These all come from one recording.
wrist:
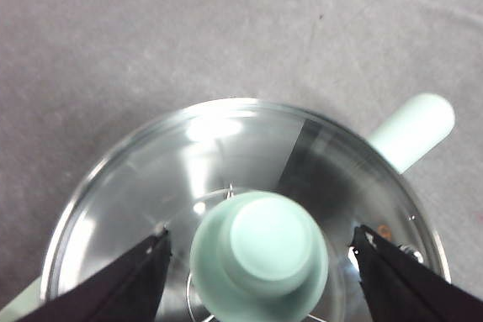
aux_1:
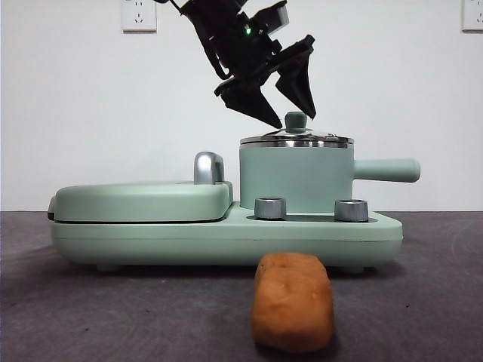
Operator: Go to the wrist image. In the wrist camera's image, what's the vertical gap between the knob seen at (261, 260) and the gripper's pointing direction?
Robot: You need 0.3cm down.
